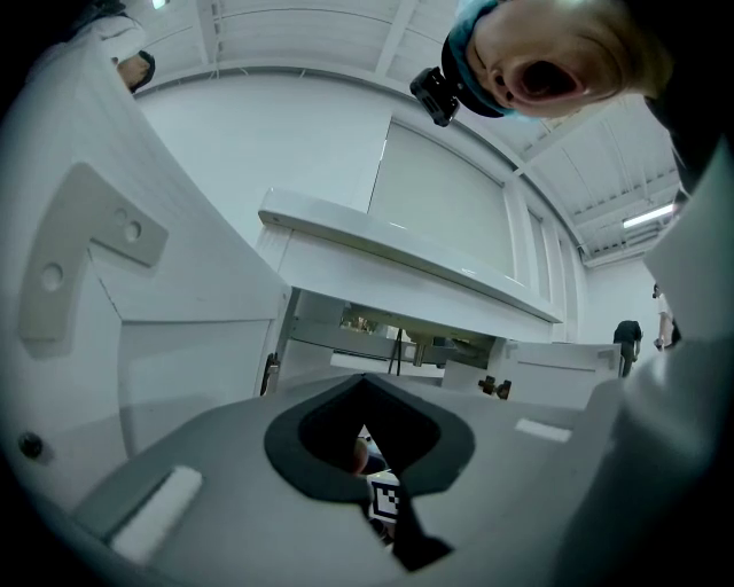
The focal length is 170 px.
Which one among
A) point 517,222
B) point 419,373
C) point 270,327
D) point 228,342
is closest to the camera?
point 228,342

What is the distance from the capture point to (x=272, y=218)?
0.24 metres

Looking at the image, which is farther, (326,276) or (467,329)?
(467,329)

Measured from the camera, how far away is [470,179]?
1.42 metres

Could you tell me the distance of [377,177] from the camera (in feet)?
3.61

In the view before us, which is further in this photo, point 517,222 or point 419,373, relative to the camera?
point 517,222

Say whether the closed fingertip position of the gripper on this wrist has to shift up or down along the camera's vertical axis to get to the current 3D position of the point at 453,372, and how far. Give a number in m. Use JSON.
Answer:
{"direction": "down", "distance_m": 0.234}

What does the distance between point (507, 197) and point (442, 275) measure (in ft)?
7.45

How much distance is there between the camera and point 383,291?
0.949ft

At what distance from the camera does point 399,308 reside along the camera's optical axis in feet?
0.96

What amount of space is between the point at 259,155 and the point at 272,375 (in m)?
1.10

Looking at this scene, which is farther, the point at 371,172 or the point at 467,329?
the point at 371,172

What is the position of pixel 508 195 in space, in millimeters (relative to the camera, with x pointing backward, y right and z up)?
(-1543, 1736, 1124)

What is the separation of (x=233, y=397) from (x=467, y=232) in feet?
5.21

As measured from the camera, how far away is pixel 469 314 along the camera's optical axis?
0.34 meters

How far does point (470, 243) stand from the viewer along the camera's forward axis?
4.041 ft

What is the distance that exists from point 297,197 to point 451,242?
121.6 centimetres

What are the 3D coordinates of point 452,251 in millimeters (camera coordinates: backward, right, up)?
(-298, 167, 71)

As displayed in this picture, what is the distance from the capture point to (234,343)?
0.11 meters

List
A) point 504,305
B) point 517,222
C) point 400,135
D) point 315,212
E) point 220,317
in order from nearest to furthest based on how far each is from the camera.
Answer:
1. point 220,317
2. point 315,212
3. point 504,305
4. point 400,135
5. point 517,222

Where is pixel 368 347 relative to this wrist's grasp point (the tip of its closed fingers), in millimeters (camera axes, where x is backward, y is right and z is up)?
(-579, 17, -187)

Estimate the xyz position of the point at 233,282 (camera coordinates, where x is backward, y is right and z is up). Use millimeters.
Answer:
(-90, -78, 4)

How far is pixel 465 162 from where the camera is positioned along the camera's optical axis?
1.47m

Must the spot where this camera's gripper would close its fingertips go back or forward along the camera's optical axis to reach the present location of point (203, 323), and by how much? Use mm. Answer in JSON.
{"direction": "back", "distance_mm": 38}

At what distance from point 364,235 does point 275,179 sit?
80.8 centimetres

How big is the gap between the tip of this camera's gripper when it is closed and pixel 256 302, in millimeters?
110

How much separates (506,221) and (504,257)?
0.50 meters
